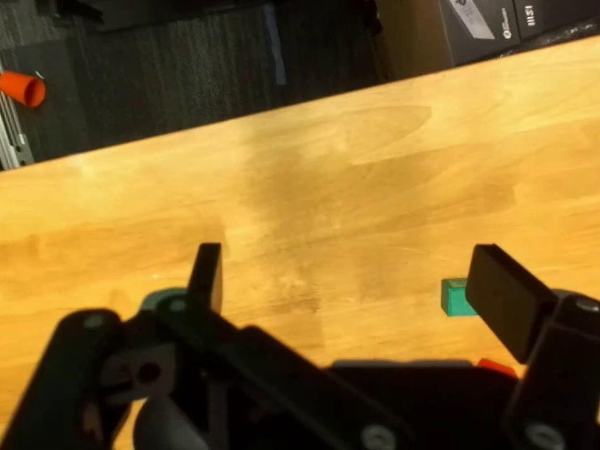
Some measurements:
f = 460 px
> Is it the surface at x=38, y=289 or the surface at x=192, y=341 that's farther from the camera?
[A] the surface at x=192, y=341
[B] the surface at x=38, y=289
B
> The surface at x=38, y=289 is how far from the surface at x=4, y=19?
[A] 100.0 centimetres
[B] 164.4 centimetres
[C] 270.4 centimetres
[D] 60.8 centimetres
A
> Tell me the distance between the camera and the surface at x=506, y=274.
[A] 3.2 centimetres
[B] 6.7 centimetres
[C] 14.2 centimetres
C
